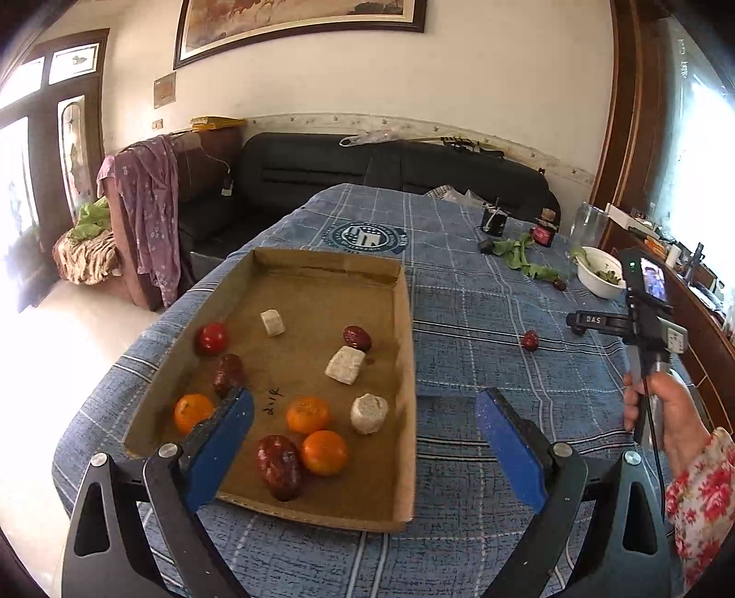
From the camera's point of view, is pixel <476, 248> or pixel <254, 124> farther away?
Pixel <254, 124>.

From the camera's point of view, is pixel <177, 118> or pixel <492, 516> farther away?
Pixel <177, 118>.

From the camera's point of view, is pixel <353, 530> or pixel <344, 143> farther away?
Pixel <344, 143>.

